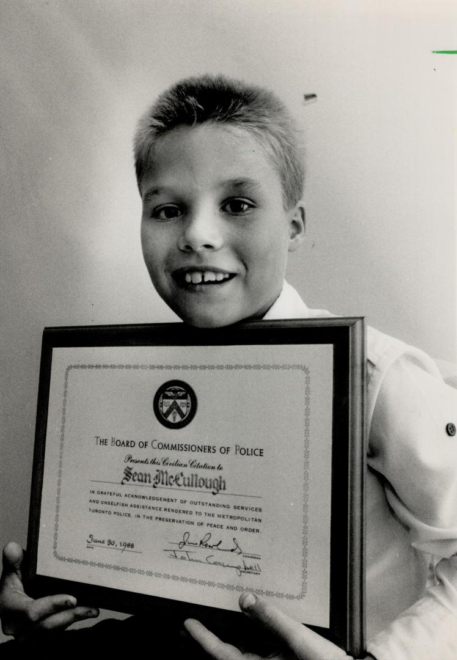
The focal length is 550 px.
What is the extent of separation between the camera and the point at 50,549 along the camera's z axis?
22.6 inches

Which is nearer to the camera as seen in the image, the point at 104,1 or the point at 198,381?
the point at 198,381

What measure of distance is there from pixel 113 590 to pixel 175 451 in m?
0.15

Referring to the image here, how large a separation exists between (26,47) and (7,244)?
248 millimetres

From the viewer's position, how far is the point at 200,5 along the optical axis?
607mm

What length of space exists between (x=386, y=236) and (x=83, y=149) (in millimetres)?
378

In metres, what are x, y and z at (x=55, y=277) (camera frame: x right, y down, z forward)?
(-0.22, -0.07, 0.70)

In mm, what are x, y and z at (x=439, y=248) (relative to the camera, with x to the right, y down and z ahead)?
(196, -76, 509)

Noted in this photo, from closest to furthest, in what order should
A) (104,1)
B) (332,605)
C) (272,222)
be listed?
1. (332,605)
2. (272,222)
3. (104,1)

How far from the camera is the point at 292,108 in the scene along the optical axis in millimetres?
564

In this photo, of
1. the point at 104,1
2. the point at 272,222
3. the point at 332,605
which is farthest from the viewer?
the point at 104,1

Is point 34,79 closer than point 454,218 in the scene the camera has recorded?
No

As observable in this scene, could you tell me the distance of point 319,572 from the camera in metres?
0.45

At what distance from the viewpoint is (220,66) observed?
1.96 ft

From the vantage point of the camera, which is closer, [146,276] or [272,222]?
[272,222]

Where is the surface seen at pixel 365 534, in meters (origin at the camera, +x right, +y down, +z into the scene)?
(0.11, 0.17, 0.44)

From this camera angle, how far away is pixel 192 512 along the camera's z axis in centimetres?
50

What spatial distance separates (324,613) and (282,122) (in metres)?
0.46

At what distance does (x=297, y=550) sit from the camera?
0.46 meters

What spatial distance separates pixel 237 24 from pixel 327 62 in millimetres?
116

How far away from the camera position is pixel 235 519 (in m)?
0.48

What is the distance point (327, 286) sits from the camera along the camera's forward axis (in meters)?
0.57

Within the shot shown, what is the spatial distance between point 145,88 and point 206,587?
0.53 meters
